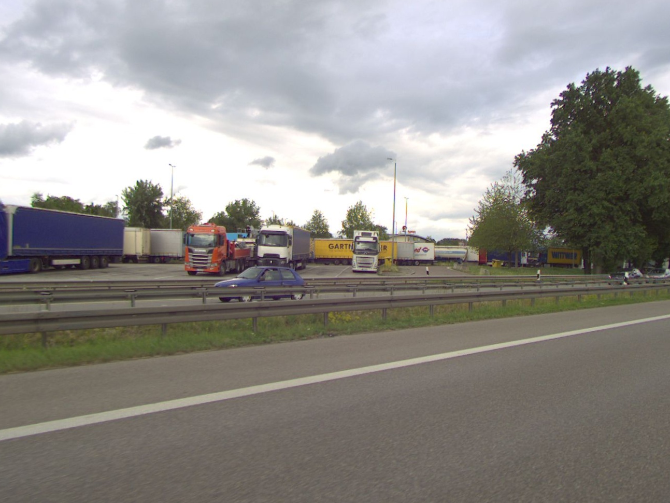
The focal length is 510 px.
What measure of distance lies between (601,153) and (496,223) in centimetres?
1441

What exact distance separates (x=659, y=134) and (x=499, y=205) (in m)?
19.1

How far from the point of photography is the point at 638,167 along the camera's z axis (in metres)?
56.4

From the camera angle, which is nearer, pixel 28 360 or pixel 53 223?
pixel 28 360

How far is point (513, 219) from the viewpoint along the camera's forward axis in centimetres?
6713

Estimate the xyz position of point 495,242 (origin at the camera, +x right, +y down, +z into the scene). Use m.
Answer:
(20.28, -1.06, 66.53)

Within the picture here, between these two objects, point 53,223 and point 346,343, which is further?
point 53,223

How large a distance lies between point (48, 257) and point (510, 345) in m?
32.6

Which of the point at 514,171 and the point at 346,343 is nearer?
the point at 346,343

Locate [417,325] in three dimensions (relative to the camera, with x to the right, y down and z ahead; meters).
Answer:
(2.01, 1.76, 12.66)

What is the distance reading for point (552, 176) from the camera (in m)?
63.6

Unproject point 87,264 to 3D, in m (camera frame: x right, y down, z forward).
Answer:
(-18.37, 0.93, 37.34)

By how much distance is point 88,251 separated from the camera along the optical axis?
3716cm

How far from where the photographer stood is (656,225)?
66.4 meters

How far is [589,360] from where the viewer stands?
329 inches

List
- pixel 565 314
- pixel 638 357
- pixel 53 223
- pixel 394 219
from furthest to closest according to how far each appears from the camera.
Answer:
pixel 394 219
pixel 53 223
pixel 565 314
pixel 638 357

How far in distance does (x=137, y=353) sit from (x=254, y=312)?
8.53 feet

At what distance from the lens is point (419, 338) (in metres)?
10.6

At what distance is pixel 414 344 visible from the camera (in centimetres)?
981

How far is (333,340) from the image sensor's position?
32.9 ft

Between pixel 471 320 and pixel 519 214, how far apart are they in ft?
173

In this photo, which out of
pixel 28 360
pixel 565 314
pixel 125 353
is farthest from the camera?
pixel 565 314

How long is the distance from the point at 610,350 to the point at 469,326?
12.3 feet
